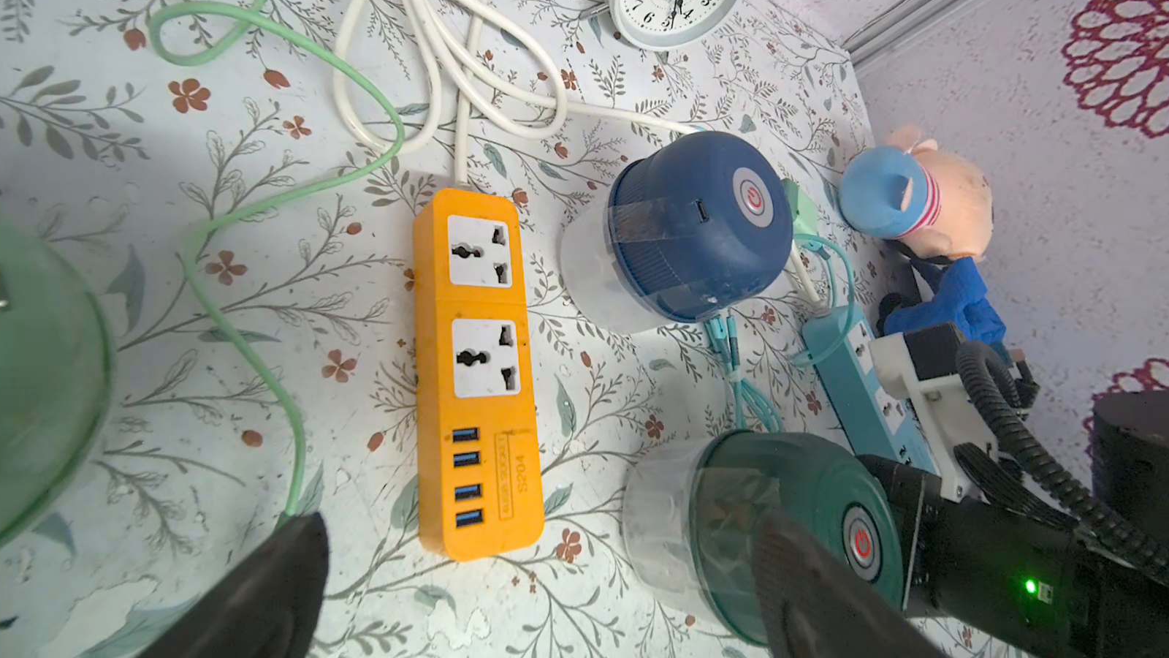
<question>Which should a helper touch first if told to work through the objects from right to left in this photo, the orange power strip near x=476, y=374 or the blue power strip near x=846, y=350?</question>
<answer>The blue power strip.</answer>
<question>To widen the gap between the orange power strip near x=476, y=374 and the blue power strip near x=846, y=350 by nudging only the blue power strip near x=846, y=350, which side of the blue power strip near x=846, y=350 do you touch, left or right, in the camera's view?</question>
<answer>Left.</answer>
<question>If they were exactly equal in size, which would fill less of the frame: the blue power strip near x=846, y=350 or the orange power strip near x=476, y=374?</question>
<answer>The blue power strip.</answer>
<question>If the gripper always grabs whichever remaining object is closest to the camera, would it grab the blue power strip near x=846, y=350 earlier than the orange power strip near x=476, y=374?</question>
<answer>No.</answer>
